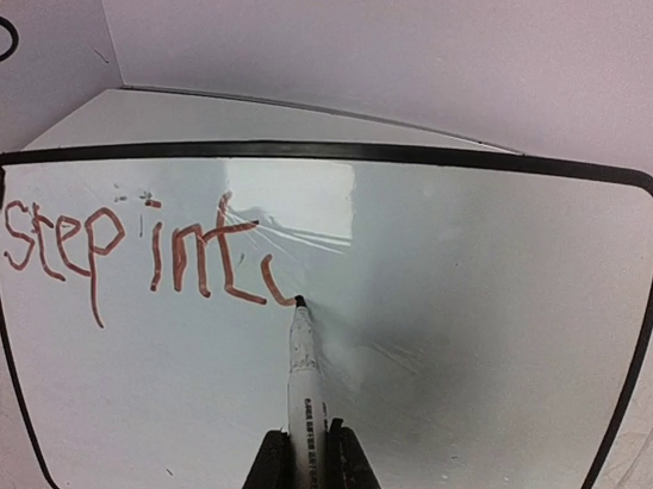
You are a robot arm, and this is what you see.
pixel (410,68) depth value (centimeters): 50.6
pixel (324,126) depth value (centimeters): 53.4
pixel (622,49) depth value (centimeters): 35.6
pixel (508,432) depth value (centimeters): 15.4
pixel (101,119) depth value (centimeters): 58.3
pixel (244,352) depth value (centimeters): 15.1
